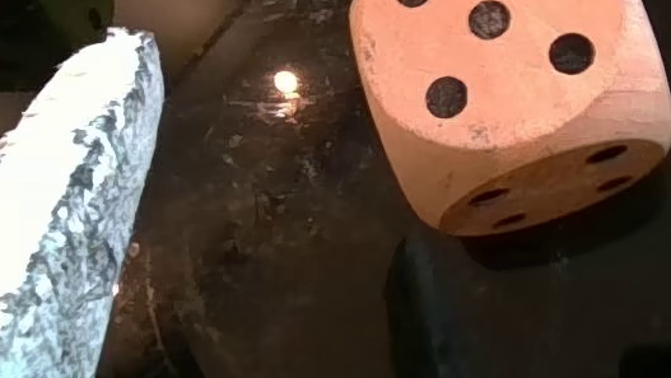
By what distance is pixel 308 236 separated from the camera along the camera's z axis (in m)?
0.201

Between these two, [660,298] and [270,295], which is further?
[270,295]

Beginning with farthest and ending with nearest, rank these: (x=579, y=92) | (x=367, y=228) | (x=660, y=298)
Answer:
(x=367, y=228) → (x=660, y=298) → (x=579, y=92)

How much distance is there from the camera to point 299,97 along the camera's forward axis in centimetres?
21.3

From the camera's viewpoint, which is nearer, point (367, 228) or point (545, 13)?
point (545, 13)

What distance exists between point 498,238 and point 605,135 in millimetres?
53

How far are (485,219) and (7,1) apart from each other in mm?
172

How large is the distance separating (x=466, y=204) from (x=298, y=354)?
0.065 m

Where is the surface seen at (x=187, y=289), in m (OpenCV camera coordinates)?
(-0.036, 0.024, 0.208)

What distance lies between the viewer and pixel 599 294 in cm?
17.4

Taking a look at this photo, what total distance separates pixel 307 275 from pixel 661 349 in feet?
0.263

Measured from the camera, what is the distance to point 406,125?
5.59 inches

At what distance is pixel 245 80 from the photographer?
8.66 inches

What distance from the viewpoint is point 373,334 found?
0.189 meters

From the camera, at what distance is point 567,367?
6.80 inches

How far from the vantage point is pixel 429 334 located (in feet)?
0.605

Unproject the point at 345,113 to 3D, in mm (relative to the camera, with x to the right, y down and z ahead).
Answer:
(3, -19, 207)

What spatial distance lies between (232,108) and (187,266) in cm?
4.2

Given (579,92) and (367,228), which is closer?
(579,92)

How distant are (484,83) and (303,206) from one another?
0.075 m

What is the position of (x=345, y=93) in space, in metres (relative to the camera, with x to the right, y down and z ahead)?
(0.003, -0.024, 0.208)

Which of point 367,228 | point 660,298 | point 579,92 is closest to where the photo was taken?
point 579,92

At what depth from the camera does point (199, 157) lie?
8.57 inches
